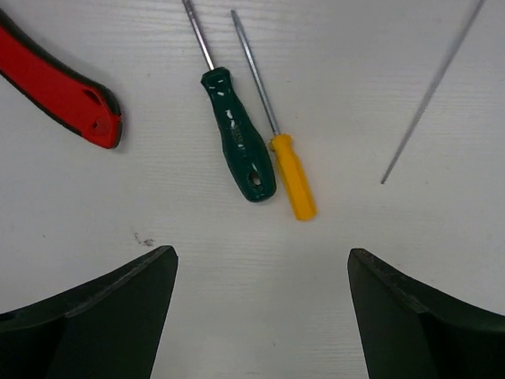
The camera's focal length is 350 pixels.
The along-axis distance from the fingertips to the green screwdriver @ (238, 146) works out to 112 mm.
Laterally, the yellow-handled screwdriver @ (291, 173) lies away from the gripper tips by 18 mm right.
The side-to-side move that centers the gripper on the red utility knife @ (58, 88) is 142 mm left.
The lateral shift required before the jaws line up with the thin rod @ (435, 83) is 127 mm right.
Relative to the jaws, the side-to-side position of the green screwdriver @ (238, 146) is 21 mm left.
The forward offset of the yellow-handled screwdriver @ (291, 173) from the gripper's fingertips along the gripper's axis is 109 mm.
